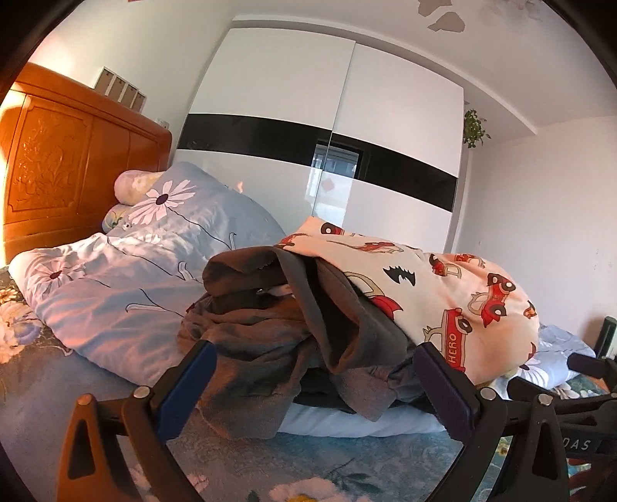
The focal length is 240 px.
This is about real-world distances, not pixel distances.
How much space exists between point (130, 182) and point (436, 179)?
1867 mm

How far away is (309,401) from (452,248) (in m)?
3.53

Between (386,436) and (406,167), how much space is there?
166.0 centimetres

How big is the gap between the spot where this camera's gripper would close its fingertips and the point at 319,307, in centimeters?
6.8

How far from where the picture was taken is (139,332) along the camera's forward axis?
0.753 feet

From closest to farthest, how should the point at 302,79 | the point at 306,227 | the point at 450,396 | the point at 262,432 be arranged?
the point at 450,396
the point at 262,432
the point at 306,227
the point at 302,79

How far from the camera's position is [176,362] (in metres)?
0.22

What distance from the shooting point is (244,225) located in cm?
80.2

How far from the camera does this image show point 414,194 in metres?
1.52

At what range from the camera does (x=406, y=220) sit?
1565 mm

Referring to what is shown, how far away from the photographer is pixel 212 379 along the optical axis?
0.18 m

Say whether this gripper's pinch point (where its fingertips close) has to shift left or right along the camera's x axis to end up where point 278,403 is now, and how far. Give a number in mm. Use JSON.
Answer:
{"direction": "left", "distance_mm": 31}

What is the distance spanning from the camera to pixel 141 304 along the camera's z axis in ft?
0.96

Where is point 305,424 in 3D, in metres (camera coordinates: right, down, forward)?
(-0.008, 0.167, 0.220)

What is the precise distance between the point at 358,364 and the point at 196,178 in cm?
87.7

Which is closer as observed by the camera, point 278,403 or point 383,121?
point 278,403

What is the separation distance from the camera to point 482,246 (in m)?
2.40

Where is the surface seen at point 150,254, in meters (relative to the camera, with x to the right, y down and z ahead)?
(-0.380, -0.040, 0.463)

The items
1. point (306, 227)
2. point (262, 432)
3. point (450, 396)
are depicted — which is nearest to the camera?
point (450, 396)

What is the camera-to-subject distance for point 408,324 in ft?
0.62

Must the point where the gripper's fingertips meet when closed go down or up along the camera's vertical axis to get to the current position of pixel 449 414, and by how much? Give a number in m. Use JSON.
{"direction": "down", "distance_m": 0.018}

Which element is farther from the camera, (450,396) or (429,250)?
(429,250)

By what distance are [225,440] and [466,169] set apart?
3.92m

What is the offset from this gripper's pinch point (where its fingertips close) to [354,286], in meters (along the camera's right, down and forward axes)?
(0.036, -0.022, 0.072)

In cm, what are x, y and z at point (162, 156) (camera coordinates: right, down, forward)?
(-87.0, -66.2, 104.9)

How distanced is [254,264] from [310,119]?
4.945 feet

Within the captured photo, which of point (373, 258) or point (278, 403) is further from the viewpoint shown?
point (373, 258)
